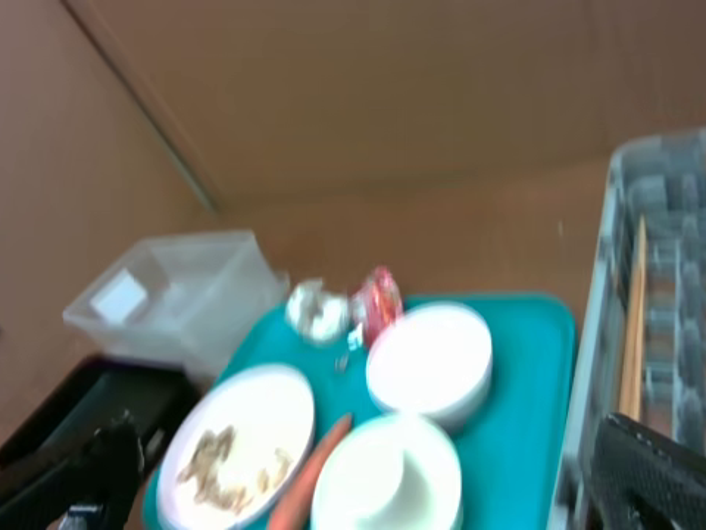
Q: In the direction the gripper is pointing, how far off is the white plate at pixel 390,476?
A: 6.3 inches
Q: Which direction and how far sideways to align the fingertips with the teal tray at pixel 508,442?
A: Right 4.6 inches
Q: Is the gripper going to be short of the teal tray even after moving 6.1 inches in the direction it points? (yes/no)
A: Yes
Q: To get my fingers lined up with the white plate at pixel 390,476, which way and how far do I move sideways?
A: Right 0.6 inches
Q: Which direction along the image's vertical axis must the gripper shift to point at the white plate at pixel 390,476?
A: Down
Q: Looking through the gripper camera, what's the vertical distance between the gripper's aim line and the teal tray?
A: Down 8.9 inches
